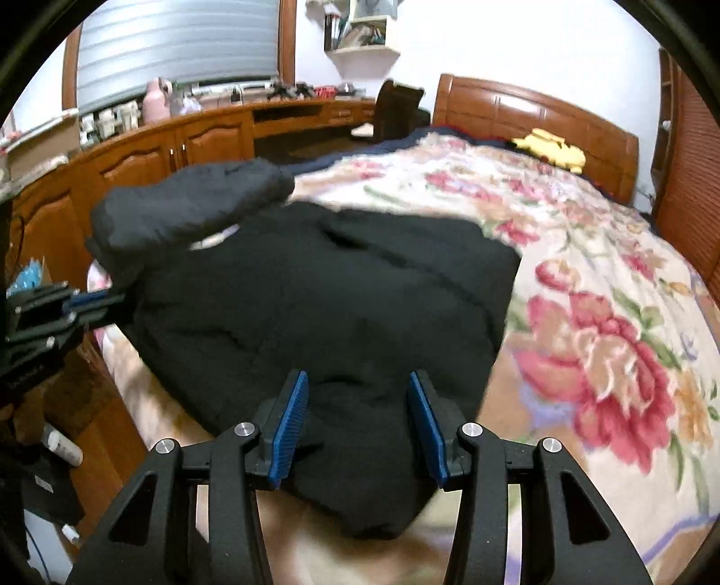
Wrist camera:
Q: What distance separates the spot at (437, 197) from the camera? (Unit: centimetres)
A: Roughly 50.1 cm.
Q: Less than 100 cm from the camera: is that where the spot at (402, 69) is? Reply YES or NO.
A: NO
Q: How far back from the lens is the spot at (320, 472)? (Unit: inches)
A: Depth: 3.6 in.
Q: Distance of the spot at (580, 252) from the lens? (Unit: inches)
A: The spot at (580, 252) sits about 14.4 in away.
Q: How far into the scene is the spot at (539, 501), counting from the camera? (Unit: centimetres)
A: Around 4.7 cm.
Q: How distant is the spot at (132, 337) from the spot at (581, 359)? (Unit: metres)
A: Just about 0.332 m.
